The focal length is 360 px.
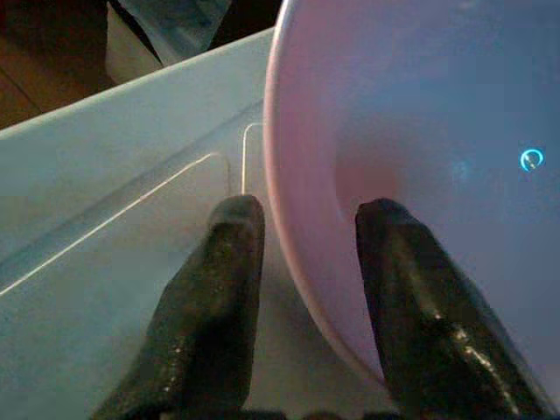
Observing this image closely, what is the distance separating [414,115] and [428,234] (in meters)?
0.07

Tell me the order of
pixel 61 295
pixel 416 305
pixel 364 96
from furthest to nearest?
pixel 364 96 > pixel 61 295 > pixel 416 305

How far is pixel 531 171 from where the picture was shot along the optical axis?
130 mm

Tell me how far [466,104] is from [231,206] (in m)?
0.09

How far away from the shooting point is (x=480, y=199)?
136mm

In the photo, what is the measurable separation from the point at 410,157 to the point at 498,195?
40mm

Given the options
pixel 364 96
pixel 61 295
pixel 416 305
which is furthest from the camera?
pixel 364 96

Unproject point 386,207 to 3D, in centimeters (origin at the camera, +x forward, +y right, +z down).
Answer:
(8.4, 2.5, 0.1)

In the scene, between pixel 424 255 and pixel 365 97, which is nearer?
pixel 424 255

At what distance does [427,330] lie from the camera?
0.192ft

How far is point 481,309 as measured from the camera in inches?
2.37

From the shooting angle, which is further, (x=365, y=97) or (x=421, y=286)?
(x=365, y=97)

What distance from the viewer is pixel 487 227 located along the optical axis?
0.14 m

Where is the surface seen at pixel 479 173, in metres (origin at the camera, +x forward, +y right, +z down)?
(0.134, 0.076, -0.012)

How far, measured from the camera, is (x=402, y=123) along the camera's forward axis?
0.12 metres

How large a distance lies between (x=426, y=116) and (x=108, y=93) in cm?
10.4

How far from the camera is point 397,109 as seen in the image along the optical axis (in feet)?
0.40

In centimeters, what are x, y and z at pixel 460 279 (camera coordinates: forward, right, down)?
(6.4, 3.3, 1.4)

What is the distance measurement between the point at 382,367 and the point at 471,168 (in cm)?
9.1

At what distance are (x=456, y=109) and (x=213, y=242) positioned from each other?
10.3 cm

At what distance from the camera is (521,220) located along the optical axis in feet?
0.45

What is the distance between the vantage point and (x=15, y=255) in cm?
8.2
